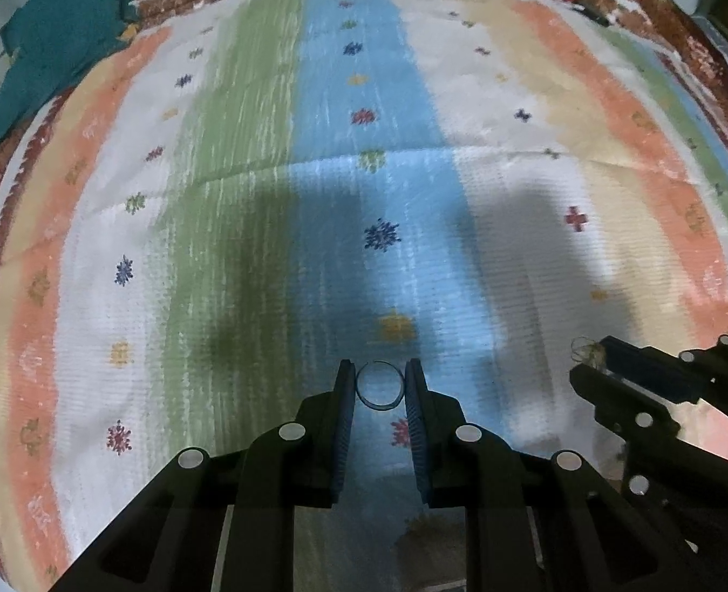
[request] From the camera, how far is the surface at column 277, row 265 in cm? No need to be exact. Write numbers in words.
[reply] twenty centimetres
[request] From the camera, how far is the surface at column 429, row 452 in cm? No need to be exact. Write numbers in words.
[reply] seven centimetres
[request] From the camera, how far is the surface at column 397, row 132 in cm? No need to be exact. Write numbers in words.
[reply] twenty-three centimetres
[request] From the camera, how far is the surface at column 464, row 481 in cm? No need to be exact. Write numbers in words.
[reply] seven centimetres
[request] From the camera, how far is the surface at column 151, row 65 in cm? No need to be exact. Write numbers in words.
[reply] twenty-nine centimetres
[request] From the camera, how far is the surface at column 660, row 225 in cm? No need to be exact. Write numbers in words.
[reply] twenty centimetres
